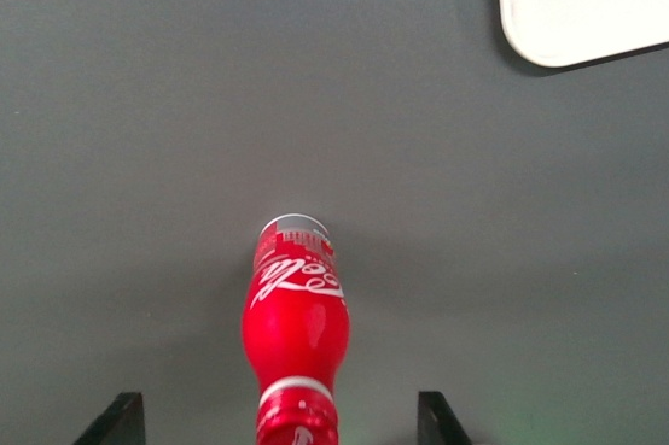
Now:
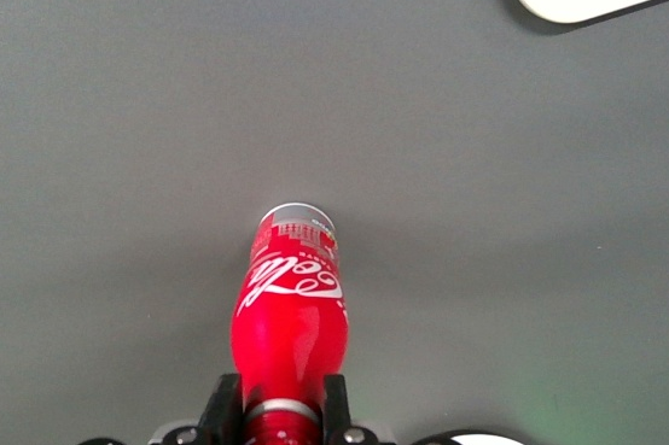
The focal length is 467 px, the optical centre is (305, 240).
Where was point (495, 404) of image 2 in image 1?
[474, 420]
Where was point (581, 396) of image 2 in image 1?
[556, 416]
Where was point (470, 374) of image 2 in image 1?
[451, 389]
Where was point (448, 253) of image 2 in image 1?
[436, 271]
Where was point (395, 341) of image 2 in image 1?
[382, 353]
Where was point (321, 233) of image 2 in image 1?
[322, 241]
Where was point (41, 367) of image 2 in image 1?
[39, 359]
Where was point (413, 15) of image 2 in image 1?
[414, 50]
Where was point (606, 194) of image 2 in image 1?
[583, 224]
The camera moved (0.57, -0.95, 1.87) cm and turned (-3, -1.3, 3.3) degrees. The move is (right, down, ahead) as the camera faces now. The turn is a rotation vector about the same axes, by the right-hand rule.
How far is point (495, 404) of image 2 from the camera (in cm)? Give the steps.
Same point in image 1: (474, 420)
Lens distortion: small
Corrected for the turn = (474, 420) rotated by (3, 1.3, -3.3) degrees = (492, 384)
Disparity in y = 384 - 404 = -20 px
Pixels from centre = 384 - 240 = 144 px
Depth = (focal length × move down - pixels from centre × move ahead) / disparity = (467 × (-0.95) - 144 × 1.87) / (-20) = (-443.65 - 269.28) / (-20) = -712.93 / (-20) = 35.6 cm
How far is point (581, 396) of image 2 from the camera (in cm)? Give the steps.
Same point in image 1: (556, 416)
Lens distortion: small
Corrected for the turn = (556, 416) rotated by (3, 1.3, -3.3) degrees = (574, 376)
Disparity in y = 376 - 396 = -20 px
Pixels from centre = 376 - 240 = 136 px
Depth = (focal length × move down - pixels from centre × move ahead) / disparity = (467 × (-0.95) - 136 × 1.87) / (-20) = (-443.65 - 254.32) / (-20) = -697.97 / (-20) = 34.9 cm
